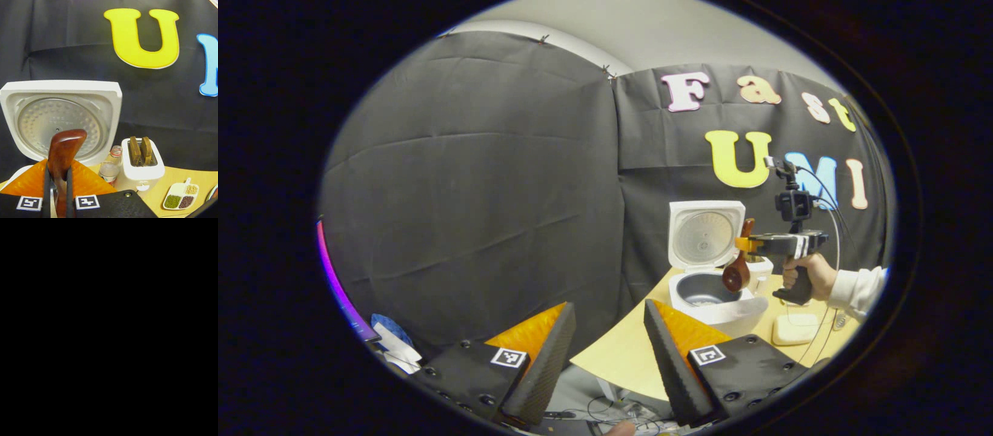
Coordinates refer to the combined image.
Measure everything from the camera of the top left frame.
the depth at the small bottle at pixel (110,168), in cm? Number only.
34.9
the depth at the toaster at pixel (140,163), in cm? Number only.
35.8
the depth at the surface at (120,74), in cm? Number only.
57.5
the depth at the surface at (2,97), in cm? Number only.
18.7
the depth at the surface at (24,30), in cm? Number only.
58.0
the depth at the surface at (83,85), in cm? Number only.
21.2
